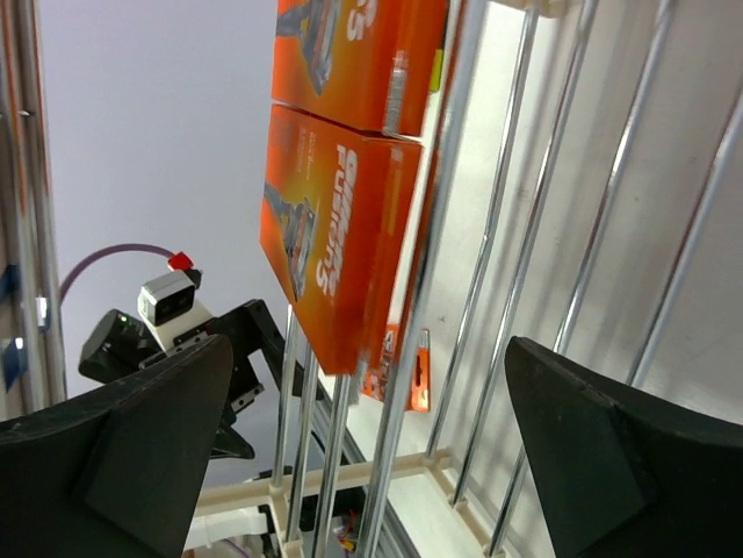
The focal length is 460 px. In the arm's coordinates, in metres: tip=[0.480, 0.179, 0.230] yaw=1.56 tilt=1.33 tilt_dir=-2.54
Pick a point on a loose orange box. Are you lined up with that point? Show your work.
Loose orange box: at (422, 390)
Going straight down, the gripper lands: right of the image
Error right in the image ≈ -0.326 m
Error up in the image ≈ -0.092 m
Image right, in the arm's axes = (cos(yaw), sin(yaw)) = (cos(1.56), sin(1.56)) = (0.011, 1.000)
Image up, in the arm's axes = (-sin(yaw), cos(yaw)) = (-1.000, 0.011)
Move = error right × image right + error up × image up = -0.326 × (0.011, 1.000) + (-0.092) × (-1.000, 0.011) = (0.088, -0.327) m
Goal = tip + move = (0.480, 0.179) + (0.088, -0.327) = (0.568, -0.148) m
Length of the move = √(0.088² + (-0.327)²) = 0.339 m
Lined up (within 0.02 m)? 0.339 ≥ 0.02, so no
